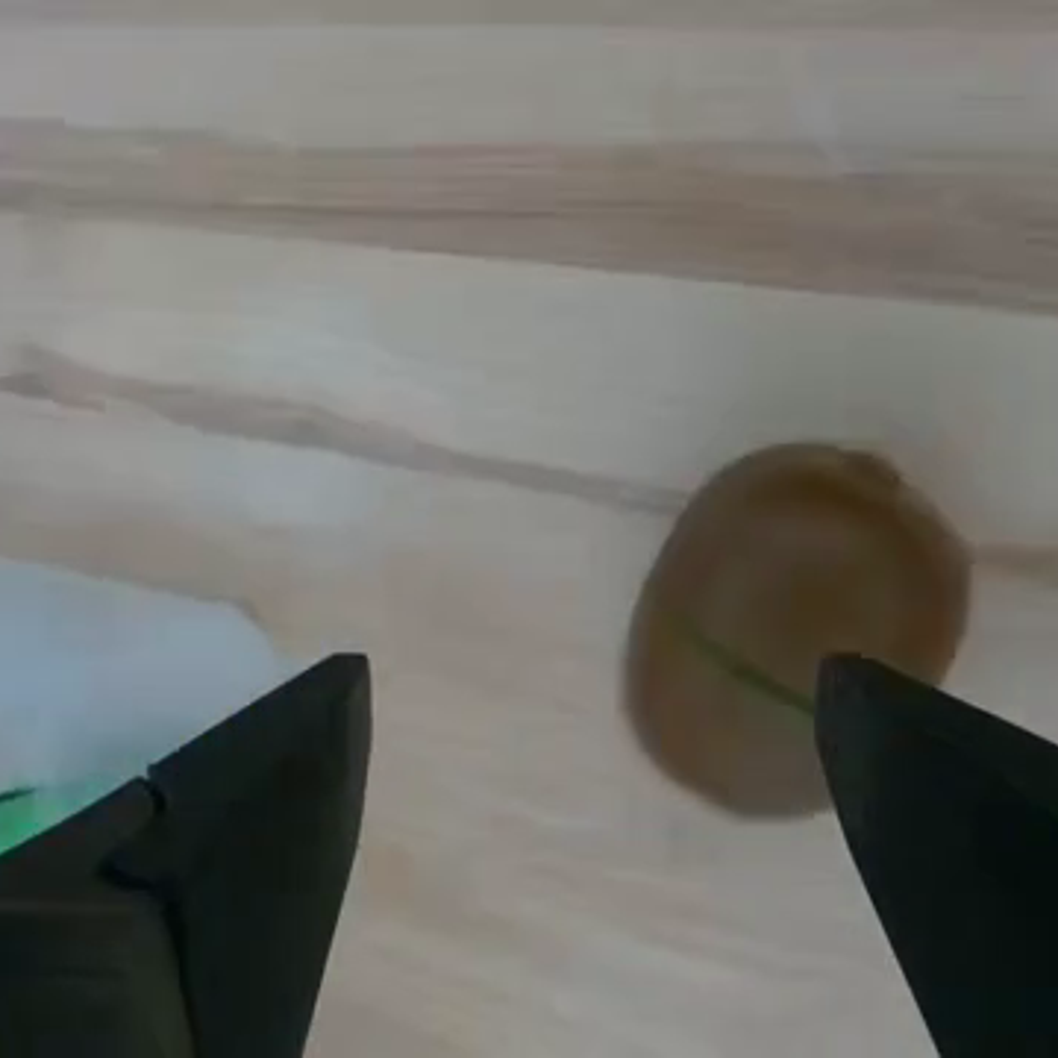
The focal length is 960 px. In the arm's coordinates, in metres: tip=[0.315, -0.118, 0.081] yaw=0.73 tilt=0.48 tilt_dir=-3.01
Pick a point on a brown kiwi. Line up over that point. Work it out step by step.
Brown kiwi: at (812, 568)
Going straight down, the gripper lands at: (698, 632)
Error right in the image ≈ 0.016 m
Error up in the image ≈ 0.011 m
Image right, in the arm's axes = (cos(yaw), sin(yaw)) = (cos(0.73), sin(0.73)) = (0.745, 0.667)
Image up, in the arm's axes = (-sin(yaw), cos(yaw)) = (-0.667, 0.745)
Move = error right * image right + error up * image up = 0.016 * (0.745, 0.667) + 0.011 * (-0.667, 0.745) = (0.005, 0.019) m
New position = tip + move = (0.315, -0.118) + (0.005, 0.019) = (0.320, -0.099) m
Length of the move = sqrt(0.005^2 + 0.019^2) = 0.01965 m
Already lined up (within 0.02 m)? 0.01965 < 0.02, so yes
